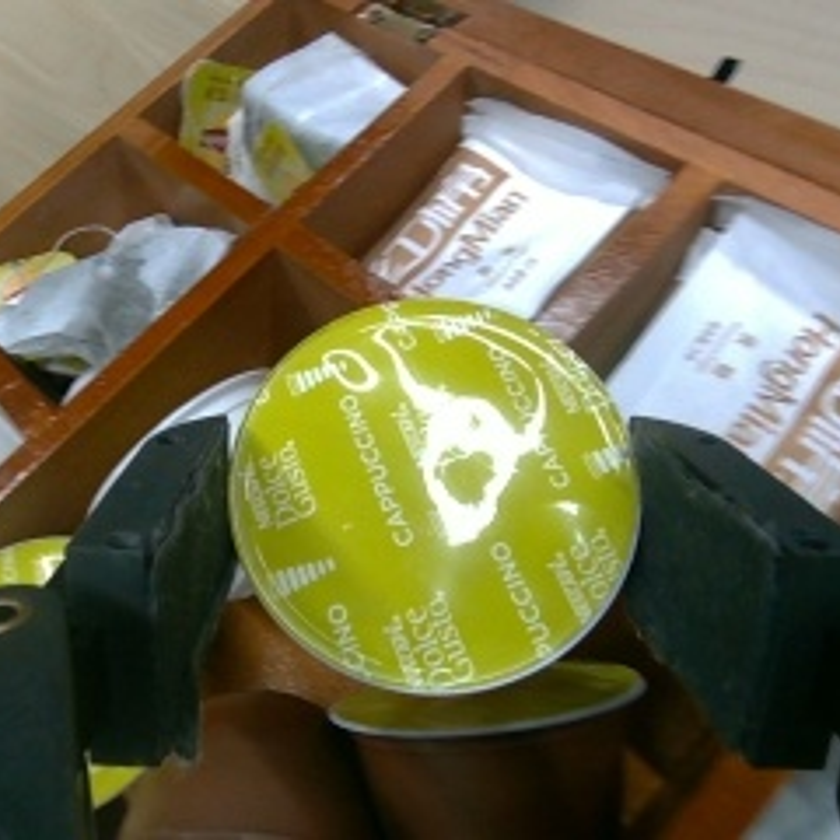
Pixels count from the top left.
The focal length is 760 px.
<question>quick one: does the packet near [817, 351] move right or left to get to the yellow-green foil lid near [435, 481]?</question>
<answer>left</answer>
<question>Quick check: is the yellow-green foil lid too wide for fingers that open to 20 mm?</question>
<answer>Yes</answer>
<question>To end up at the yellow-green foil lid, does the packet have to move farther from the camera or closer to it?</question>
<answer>closer</answer>
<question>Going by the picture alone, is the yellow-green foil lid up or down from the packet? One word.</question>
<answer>down</answer>
